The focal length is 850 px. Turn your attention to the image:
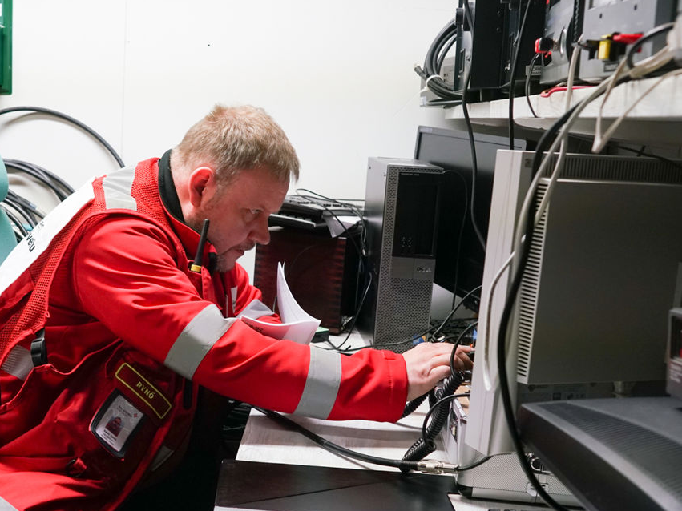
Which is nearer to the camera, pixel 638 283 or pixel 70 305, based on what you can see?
pixel 638 283

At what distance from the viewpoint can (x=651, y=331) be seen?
1.02m

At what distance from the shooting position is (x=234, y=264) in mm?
1904

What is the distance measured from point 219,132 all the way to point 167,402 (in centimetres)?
55

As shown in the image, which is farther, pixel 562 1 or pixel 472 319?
pixel 472 319

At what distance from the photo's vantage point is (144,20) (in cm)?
278

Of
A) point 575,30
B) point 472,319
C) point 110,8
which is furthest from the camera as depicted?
point 110,8

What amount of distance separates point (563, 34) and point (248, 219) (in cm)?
71

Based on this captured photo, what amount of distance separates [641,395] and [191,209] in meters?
0.96

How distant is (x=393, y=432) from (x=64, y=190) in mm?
1675

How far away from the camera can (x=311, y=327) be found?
1.72 m

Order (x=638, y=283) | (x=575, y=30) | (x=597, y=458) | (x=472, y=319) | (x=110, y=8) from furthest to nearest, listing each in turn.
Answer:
(x=110, y=8) > (x=472, y=319) > (x=575, y=30) > (x=638, y=283) > (x=597, y=458)

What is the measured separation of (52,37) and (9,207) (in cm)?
60

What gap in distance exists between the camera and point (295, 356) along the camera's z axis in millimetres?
1504

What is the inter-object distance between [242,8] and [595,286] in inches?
82.5

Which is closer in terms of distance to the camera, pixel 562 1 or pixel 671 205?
pixel 671 205

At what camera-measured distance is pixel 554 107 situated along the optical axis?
1087 mm

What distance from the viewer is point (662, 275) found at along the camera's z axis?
101 cm

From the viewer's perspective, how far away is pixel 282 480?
1.31 meters

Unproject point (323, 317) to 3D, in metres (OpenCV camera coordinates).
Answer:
(-0.05, 0.16, 2.27)

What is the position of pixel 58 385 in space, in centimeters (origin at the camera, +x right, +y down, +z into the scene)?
(-53, 25, 154)

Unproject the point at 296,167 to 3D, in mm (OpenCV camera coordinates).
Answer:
(-98, -184, 1811)

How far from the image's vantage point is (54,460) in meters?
1.48
